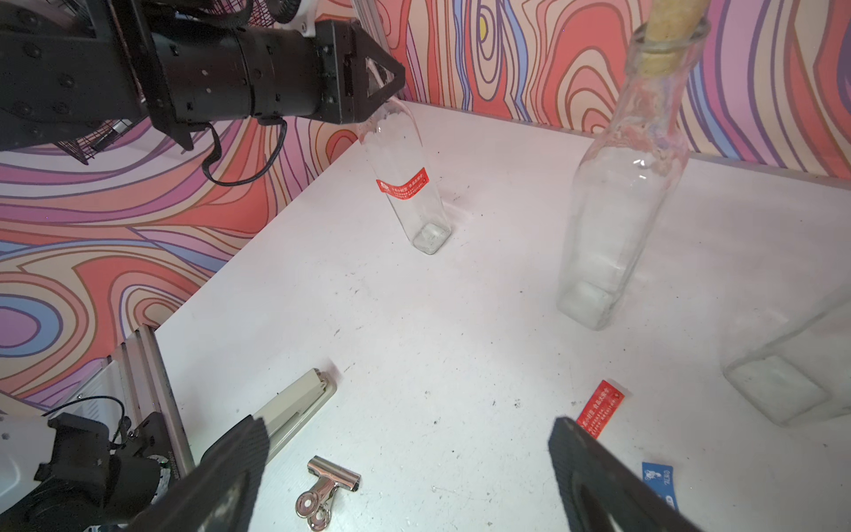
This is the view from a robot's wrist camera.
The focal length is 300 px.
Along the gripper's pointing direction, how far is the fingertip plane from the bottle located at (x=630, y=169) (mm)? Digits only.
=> 130
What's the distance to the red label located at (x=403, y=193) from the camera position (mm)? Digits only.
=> 386
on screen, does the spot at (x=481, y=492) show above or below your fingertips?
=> below
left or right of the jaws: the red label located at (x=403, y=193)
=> left
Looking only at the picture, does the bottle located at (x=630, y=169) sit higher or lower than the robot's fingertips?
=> higher
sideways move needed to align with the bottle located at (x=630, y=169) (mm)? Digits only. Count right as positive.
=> 136
